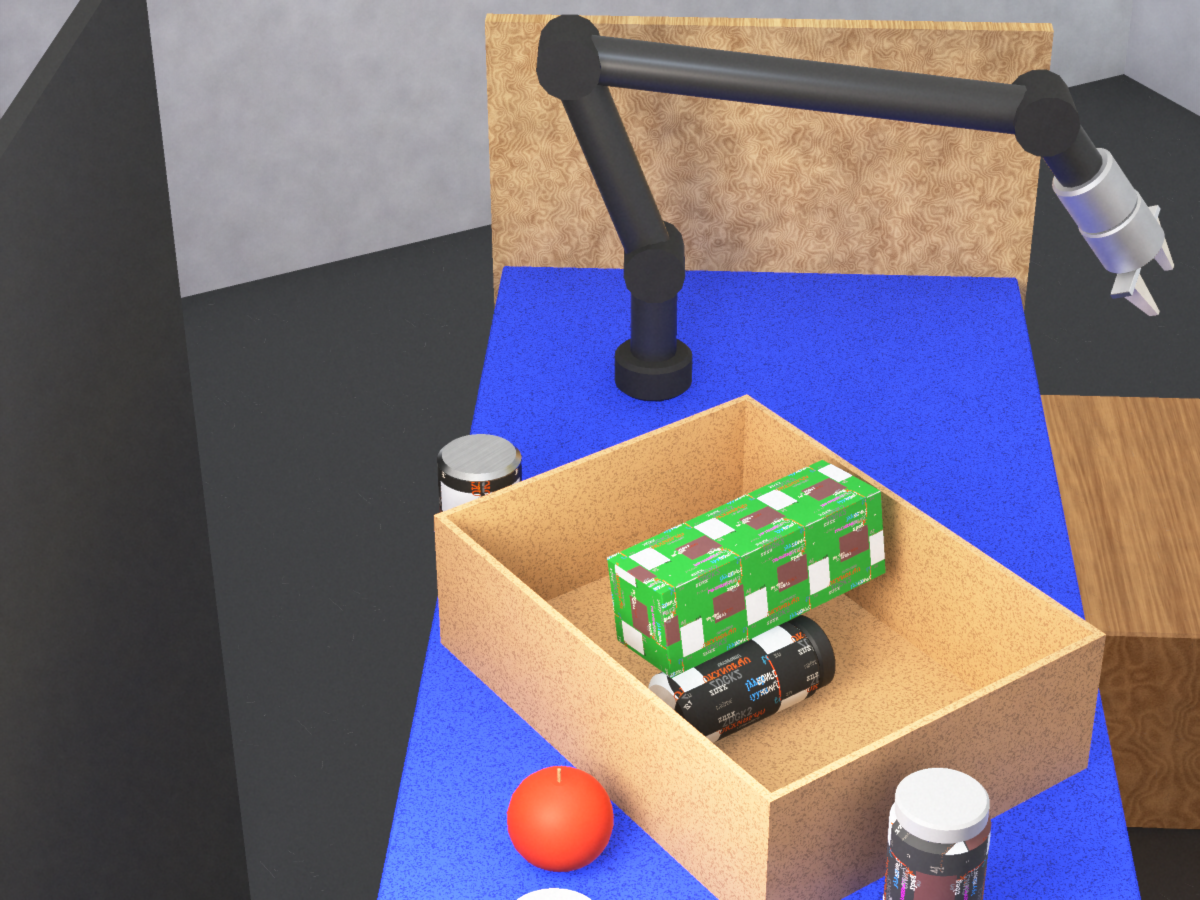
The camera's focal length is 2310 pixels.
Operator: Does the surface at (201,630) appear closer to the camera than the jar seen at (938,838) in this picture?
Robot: No
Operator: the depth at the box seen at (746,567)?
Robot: 1.66 metres
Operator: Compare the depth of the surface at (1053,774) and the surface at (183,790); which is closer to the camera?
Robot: The surface at (1053,774)
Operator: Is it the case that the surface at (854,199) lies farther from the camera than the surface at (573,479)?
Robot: Yes
